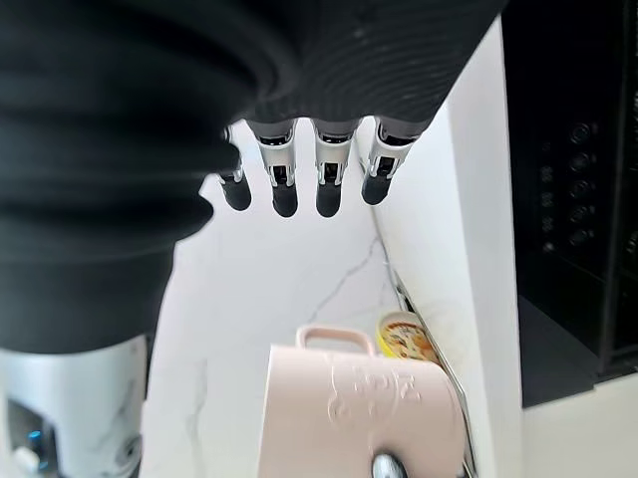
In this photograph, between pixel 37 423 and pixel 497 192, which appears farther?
pixel 497 192

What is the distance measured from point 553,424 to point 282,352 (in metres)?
0.500

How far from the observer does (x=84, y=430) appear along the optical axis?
0.064 metres

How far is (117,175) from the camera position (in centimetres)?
4.7

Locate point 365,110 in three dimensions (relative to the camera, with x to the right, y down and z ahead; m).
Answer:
(0.017, -0.039, 0.085)

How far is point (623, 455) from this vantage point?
0.527 metres

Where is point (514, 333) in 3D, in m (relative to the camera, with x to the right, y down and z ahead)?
(0.224, 0.084, 0.333)

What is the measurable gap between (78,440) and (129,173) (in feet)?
0.185

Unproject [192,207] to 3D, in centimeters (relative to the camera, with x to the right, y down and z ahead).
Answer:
(-2.3, -1.0, 6.4)

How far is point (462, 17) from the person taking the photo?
6.0cm

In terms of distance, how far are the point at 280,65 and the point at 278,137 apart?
0.214ft

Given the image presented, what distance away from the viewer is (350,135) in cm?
13.3

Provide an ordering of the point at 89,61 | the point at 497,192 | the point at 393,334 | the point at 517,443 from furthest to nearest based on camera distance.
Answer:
the point at 393,334
the point at 517,443
the point at 497,192
the point at 89,61

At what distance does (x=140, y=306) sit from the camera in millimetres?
64

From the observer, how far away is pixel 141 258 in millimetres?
59

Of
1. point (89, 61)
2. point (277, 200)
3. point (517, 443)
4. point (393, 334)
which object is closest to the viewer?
point (89, 61)

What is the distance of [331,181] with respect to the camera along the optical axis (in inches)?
6.46

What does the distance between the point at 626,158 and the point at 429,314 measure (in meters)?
0.334

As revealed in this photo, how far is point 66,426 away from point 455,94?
267mm

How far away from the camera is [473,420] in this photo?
0.416 meters

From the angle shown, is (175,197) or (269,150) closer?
(175,197)

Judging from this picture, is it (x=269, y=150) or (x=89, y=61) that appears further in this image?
(x=269, y=150)

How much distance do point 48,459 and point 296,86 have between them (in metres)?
0.096
